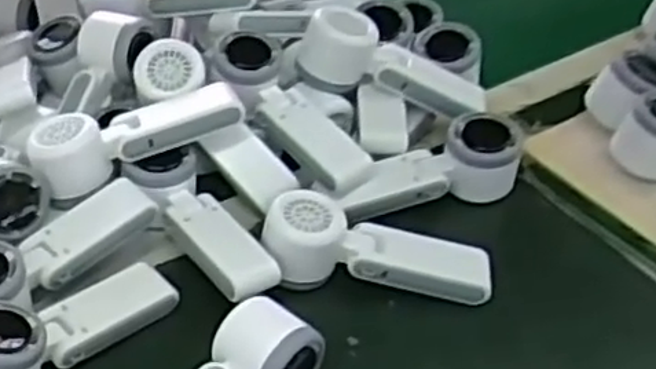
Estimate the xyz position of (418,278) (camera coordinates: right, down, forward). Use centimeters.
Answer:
(6.4, 6.9, 65.8)

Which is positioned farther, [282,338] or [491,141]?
[491,141]

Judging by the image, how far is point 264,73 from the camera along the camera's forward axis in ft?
2.425

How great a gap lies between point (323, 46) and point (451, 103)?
0.117 m

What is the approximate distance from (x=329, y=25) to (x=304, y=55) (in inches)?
1.37

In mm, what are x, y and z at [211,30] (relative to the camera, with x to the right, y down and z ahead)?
(-104, -136, 792)

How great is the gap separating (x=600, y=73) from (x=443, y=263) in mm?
273

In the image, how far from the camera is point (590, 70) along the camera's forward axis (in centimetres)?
86.3

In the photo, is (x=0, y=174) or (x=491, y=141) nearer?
(x=0, y=174)

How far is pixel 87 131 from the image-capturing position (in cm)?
65.6

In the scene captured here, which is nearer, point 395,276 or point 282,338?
point 282,338

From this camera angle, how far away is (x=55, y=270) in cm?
60.2

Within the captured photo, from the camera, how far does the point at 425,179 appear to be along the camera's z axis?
724 millimetres

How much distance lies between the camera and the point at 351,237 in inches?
25.84

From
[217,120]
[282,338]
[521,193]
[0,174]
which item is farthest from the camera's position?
[521,193]

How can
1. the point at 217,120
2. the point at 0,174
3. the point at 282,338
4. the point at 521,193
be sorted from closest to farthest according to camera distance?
the point at 282,338, the point at 0,174, the point at 217,120, the point at 521,193

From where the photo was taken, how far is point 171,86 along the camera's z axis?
2.338ft

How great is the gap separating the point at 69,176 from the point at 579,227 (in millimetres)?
393

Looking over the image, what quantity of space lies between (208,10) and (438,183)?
256 mm

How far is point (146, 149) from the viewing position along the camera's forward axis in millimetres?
669

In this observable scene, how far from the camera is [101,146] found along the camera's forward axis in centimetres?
65.9

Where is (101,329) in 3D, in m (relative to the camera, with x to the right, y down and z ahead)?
(-0.151, 0.097, 0.578)

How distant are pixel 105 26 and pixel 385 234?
0.297 m
